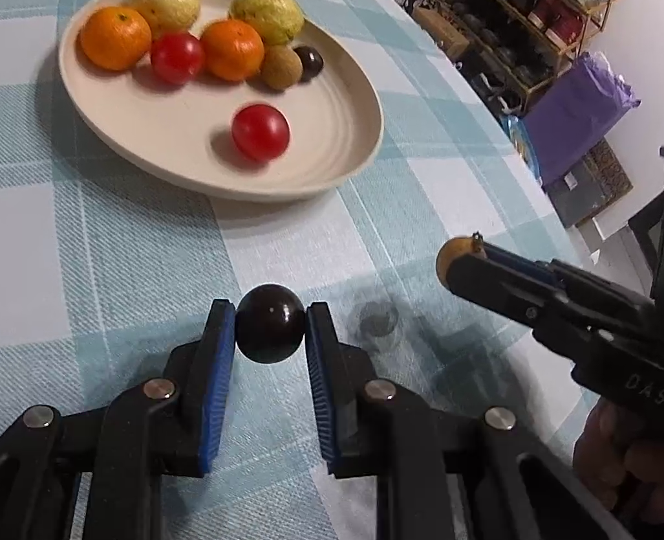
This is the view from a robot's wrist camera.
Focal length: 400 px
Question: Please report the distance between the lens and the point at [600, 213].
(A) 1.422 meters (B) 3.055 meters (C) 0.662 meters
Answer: A

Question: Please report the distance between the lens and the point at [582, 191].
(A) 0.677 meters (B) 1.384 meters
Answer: B

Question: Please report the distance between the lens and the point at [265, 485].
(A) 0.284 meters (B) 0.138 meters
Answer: B

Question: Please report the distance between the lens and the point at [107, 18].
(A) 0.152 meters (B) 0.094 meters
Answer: A

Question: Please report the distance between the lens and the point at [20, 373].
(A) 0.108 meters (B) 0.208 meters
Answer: A

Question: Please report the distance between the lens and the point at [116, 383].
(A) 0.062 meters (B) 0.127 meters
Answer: B

